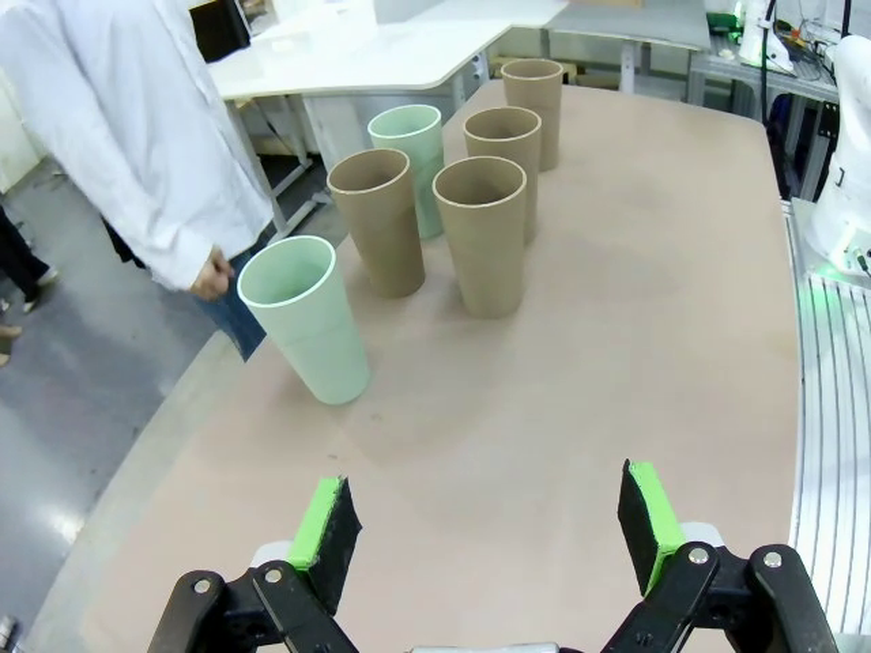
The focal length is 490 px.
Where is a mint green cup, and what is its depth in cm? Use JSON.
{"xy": [324, 347], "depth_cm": 42.8}
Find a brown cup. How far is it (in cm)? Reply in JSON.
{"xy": [376, 230], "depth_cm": 50.2}
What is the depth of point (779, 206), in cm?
60.7
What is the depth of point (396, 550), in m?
0.388
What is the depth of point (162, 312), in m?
2.069
